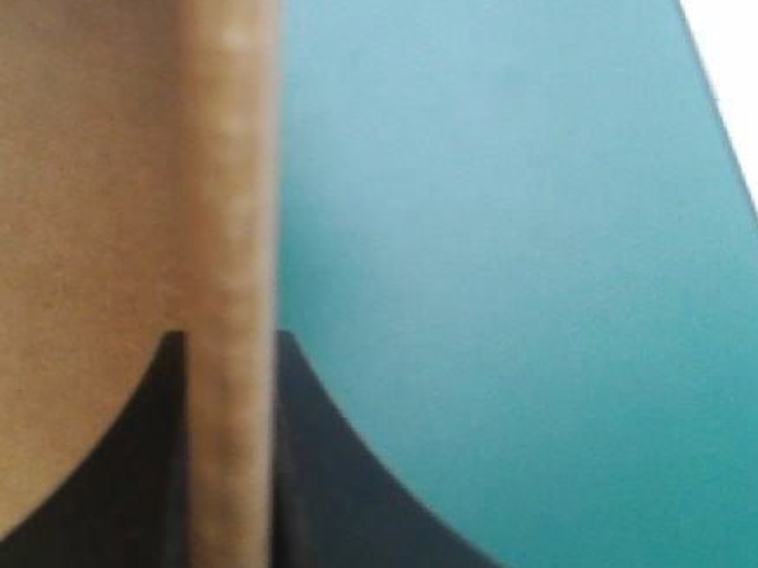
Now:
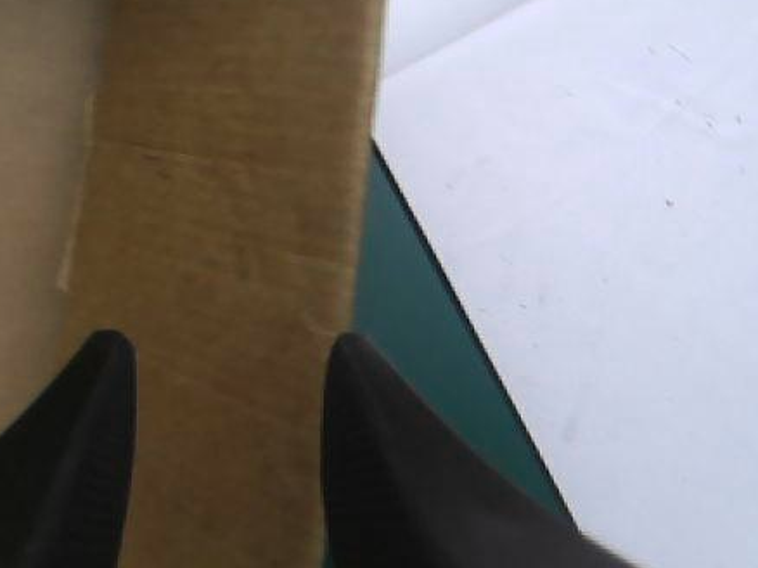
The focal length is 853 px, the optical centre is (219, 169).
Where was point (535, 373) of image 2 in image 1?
out of view
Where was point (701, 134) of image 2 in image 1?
out of view
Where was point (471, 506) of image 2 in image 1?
on the gripper
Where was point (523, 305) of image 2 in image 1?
out of view
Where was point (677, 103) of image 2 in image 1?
out of view
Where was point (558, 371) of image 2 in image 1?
out of view
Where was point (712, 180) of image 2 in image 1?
out of view
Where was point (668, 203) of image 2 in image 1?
out of view
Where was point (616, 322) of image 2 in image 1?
out of view
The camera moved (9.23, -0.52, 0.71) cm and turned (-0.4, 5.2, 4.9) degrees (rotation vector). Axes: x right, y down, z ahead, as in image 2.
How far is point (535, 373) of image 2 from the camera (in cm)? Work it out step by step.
In image 1: out of view, so can't triangulate
Estimated depth ~ 35.8 cm
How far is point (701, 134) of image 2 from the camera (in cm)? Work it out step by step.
In image 1: out of view, so can't triangulate
Estimated depth ~ 36.9 cm
